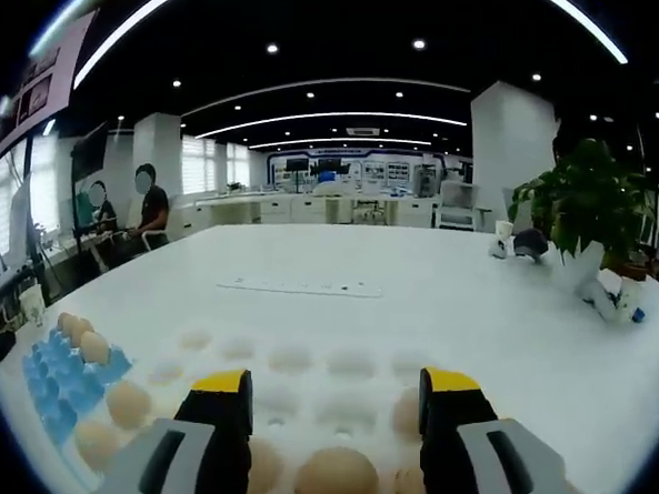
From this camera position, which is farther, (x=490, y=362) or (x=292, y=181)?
(x=292, y=181)

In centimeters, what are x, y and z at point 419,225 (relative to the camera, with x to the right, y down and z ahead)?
(100.0, -24.5, 248.1)

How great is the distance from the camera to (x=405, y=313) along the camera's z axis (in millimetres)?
304

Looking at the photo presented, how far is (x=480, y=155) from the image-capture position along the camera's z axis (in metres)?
2.969

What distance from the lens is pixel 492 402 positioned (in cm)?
13.8

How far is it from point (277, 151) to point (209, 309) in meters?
6.280

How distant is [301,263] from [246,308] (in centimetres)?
20.1

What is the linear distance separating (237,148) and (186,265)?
6.239m

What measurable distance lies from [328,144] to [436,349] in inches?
241.30

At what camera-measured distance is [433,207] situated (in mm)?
2510

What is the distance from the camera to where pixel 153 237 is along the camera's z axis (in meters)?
1.637

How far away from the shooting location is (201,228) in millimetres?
2930

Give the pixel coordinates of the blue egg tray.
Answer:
(60, 382)

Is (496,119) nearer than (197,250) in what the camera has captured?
No

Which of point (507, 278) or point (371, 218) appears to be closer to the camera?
point (507, 278)

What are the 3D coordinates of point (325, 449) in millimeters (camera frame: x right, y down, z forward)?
(-4, 117, 99)

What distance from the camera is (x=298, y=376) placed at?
0.161 meters

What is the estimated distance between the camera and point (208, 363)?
16.6cm

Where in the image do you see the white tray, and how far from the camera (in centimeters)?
[310, 359], 18.2 centimeters
